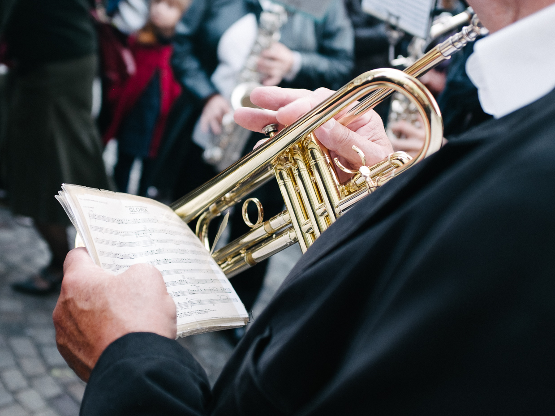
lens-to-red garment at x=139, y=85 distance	3.16 m
